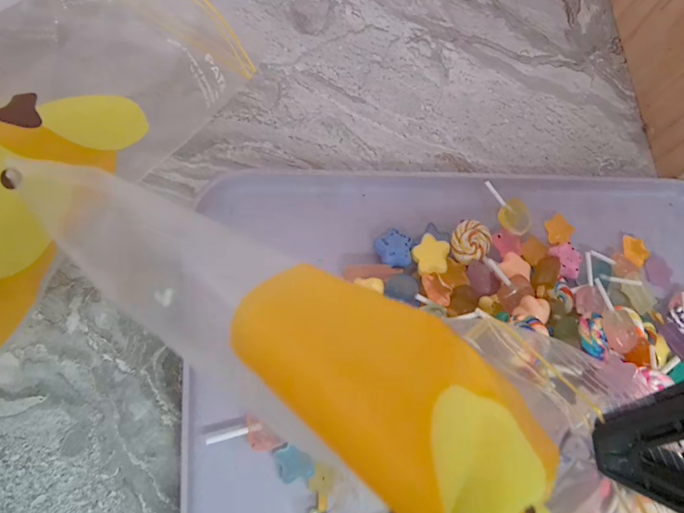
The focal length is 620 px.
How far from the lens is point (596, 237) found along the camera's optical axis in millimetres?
415

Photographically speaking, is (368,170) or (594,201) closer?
(368,170)

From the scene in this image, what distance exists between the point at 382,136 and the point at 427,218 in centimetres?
6.0

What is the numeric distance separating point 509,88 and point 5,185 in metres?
0.325

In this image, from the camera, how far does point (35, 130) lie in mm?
267

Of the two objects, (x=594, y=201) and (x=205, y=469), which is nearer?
(x=205, y=469)

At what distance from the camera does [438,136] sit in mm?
415

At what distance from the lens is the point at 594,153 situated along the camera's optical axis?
44.4 centimetres

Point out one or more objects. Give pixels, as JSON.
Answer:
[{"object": "ziploc bag", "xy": [168, 275]}]

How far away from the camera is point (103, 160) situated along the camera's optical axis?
11.54 inches

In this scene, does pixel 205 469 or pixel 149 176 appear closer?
pixel 205 469

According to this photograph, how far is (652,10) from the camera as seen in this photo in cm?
44.9

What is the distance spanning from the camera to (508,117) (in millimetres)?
434

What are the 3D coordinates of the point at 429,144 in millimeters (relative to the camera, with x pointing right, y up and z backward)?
(61, 71, -412)

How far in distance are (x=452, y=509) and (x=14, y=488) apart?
281 mm

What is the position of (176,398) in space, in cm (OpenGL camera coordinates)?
(-7.7, -6.2, -33.3)

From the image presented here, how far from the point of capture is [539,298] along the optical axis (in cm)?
35.5

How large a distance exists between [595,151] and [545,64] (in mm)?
76
